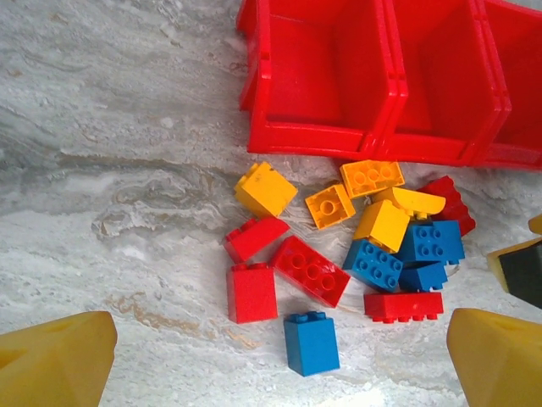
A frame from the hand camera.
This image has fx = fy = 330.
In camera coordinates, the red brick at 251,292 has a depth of 25.0 centimetres.
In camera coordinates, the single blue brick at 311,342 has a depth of 25.5 centimetres.
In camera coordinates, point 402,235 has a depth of 30.4 centimetres.
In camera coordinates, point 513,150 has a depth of 36.0 centimetres.
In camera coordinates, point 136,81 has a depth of 29.2 centimetres.
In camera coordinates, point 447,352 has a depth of 32.7 centimetres.
